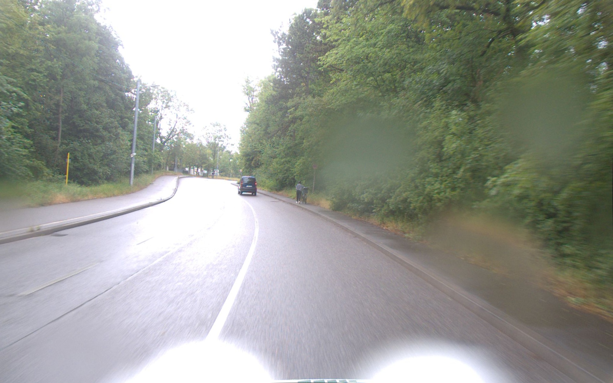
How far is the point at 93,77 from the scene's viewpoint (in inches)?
1672

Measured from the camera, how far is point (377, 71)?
71.3ft

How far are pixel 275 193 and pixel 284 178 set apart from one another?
2982 millimetres

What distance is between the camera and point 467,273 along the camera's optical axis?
860 centimetres

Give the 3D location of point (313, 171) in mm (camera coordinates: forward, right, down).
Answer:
(41135, 133, -1264)

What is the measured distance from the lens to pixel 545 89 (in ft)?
23.0

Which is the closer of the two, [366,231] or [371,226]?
[366,231]

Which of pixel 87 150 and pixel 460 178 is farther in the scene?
pixel 87 150

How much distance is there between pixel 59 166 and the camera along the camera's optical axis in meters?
36.8

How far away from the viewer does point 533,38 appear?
6701 millimetres

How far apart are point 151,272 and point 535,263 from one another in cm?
649

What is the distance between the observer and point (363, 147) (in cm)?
2331

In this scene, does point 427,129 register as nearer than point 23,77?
Yes

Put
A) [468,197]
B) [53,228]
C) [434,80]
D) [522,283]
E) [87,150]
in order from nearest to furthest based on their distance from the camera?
1. [522,283]
2. [468,197]
3. [53,228]
4. [434,80]
5. [87,150]

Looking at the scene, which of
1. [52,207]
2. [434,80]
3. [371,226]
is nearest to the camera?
[434,80]

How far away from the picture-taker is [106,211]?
2171cm

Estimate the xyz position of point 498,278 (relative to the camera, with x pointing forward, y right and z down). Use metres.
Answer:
(8.13, 2.95, 1.35)

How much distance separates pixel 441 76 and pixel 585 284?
10.5m

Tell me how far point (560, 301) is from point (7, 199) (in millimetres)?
18986

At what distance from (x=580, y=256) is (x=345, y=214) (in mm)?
15133

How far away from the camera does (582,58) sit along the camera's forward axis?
6.55 meters

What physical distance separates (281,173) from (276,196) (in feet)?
9.92

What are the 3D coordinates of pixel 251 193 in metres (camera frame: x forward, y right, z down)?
(50.87, -5.93, 0.48)
